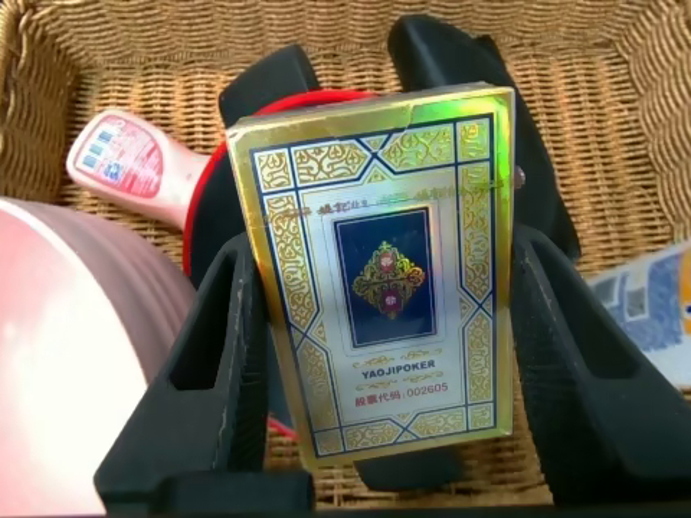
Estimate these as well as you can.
Where along the depth axis is the point at <435, 268>, counting from the camera in inches? 4.3 in.
Looking at this photo, what's the depth of the point at <524, 266> in inches? 4.0 in.
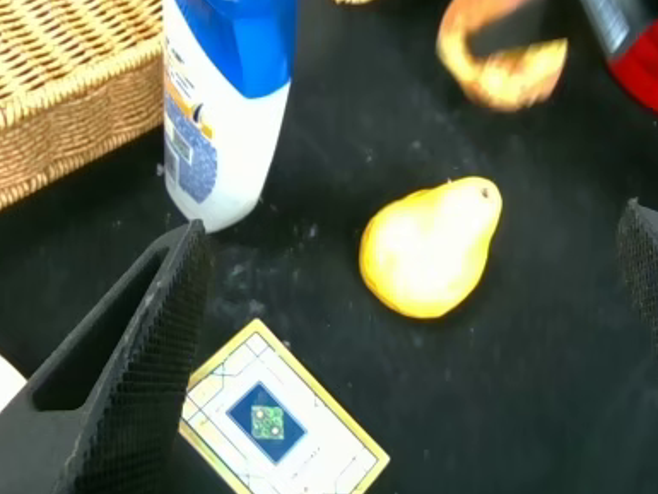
Where along the depth axis is the point at <123, 197>, counting from the camera in inches? 11.9 in.
Looking at this photo, what's the depth of the point at <641, 62> in inches? 16.5 in.
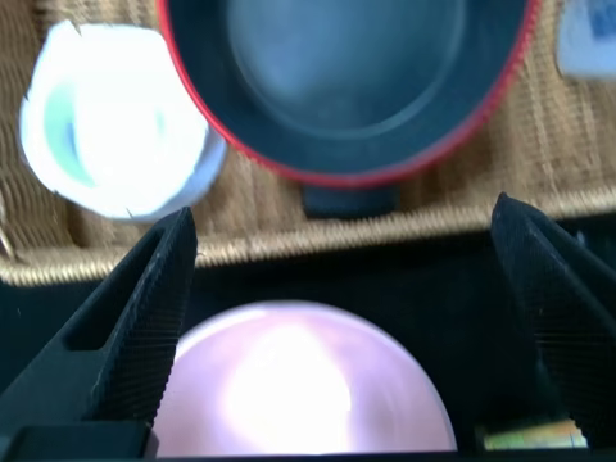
Where along the depth axis is the point at <371, 353>, counting from the camera in inches? 8.0 in.
Looking at this photo, what's the depth of the point at <152, 135> in inches? 8.4 in.
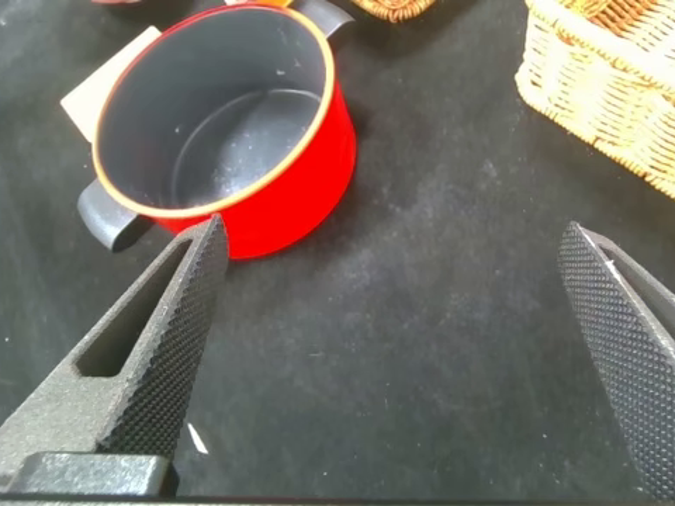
Where along the depth axis is the point at <395, 80>, counting from the camera in inches? 12.2 in.
Looking at this photo, what's the depth of the point at <208, 422> in inches? 9.8 in.
